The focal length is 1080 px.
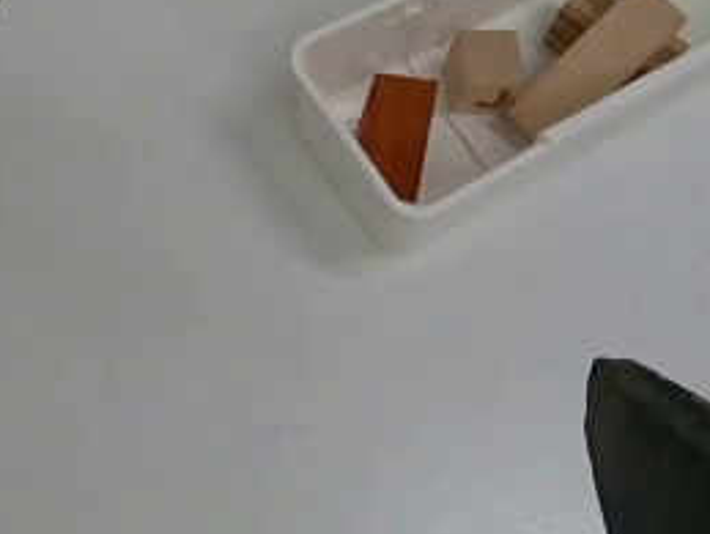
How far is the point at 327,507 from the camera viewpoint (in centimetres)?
44.9

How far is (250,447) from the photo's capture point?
453mm

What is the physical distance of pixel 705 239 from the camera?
1.734ft

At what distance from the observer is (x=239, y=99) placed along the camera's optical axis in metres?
0.515

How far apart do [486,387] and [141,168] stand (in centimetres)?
18.7

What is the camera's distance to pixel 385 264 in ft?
1.627

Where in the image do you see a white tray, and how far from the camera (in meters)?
(439, 217), 0.465 meters

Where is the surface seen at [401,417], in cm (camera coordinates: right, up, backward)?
(2.0, -6.6, -47.0)

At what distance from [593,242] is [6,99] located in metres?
0.285

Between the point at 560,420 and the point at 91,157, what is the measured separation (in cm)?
24.4

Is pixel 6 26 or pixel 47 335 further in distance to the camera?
pixel 6 26

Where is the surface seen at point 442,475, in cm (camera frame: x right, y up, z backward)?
(3.7, -8.9, -46.3)

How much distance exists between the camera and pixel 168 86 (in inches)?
20.14

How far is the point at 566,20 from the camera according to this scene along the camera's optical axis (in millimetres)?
535

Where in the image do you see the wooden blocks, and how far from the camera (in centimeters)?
(596, 64), 51.2 centimeters

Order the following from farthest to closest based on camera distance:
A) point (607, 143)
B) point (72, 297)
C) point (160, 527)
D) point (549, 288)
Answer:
point (607, 143)
point (549, 288)
point (72, 297)
point (160, 527)

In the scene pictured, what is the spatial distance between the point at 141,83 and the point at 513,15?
0.643ft

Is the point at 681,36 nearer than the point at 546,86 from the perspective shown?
No

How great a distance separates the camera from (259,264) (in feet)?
1.592
